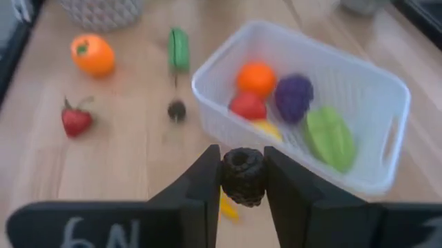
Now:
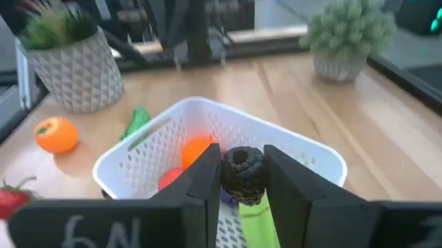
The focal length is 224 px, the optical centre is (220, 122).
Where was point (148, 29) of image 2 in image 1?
out of view
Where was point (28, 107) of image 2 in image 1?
[27, 19]
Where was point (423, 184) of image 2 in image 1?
[428, 105]
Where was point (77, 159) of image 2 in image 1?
[121, 81]
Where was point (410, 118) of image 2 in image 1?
[420, 52]
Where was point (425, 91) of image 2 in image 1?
[437, 28]
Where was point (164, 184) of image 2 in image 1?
[240, 103]
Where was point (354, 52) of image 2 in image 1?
out of view
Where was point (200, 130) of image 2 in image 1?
[256, 54]
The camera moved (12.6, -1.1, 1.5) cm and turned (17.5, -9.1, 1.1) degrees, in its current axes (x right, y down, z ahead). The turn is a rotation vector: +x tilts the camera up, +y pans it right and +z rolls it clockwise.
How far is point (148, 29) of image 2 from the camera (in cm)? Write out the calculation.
In image 1: out of view, so can't triangulate
Estimated depth: about 33.6 cm
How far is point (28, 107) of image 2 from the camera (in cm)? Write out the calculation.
In image 1: (27, 19)
Lens distortion: small
With the camera's turn undone = (27, 19) rotated by (-17.5, 9.1, -1.1) degrees = (92, 103)
Disparity in x = 92 - 28 = 64 px
Pixels from centre = 92 - 220 = -128 px
Depth = (focal length * move right - pixels from centre * move ahead) / disparity = (224 * 12.6 - (-128) * 1.5) / 64 = (2822.4 - (-192)) / 64 = 3014.4 / 64 = 47.1 cm
